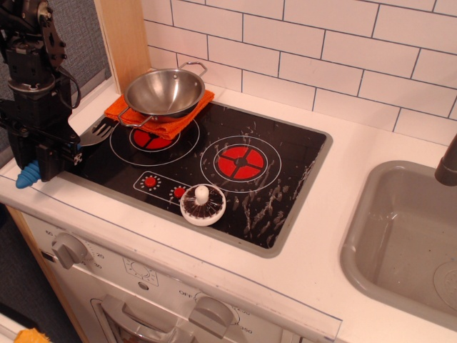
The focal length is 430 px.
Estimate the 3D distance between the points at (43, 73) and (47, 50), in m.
0.03
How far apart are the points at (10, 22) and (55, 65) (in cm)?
6.9
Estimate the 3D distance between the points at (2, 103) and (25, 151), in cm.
5.2
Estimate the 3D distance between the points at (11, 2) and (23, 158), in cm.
18.7
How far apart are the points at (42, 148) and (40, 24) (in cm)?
12.3
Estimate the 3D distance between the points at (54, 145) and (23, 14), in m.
0.14
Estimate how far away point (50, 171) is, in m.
0.44
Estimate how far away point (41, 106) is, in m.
0.40
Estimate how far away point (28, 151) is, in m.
0.46
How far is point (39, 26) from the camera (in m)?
0.35
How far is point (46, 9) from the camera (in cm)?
36.0
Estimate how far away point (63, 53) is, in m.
0.41
